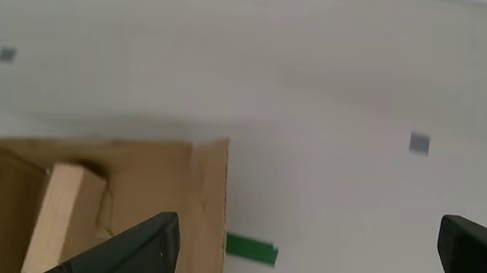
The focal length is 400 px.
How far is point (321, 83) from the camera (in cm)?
54.4
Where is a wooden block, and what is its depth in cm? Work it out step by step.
Position in the image: (66, 227)
Edges: (38, 217), (95, 235)
Size in the image = √((95 − 38)² + (235 − 217)²) = 60 px
Real size ≈ 7.0 cm
Depth = focal length × real size / size in the image = 400 × 7.0 / 60 = 46.7 cm
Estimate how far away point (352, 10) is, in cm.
58.0
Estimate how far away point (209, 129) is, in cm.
53.0
